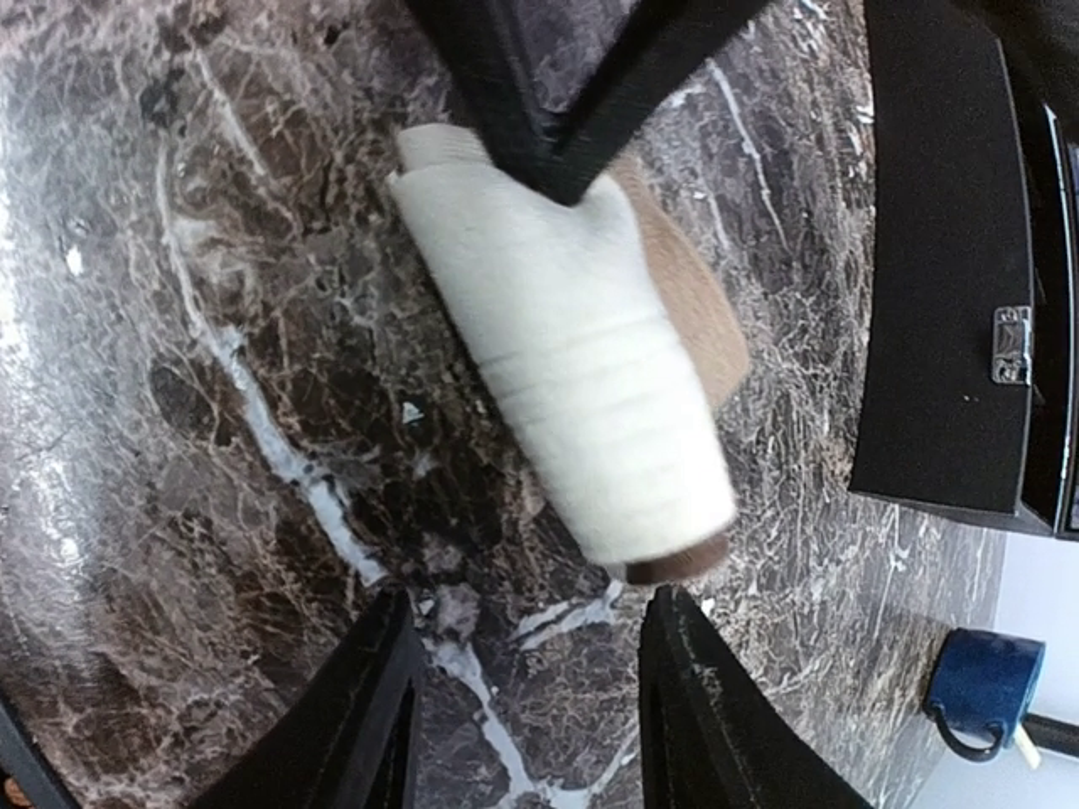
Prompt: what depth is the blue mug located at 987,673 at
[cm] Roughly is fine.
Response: 30 centimeters

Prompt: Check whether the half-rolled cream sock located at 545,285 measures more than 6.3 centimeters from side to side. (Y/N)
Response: N

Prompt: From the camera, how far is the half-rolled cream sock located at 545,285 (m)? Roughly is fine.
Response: 0.10 meters

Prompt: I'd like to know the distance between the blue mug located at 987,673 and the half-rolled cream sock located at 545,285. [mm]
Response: 458 millimeters

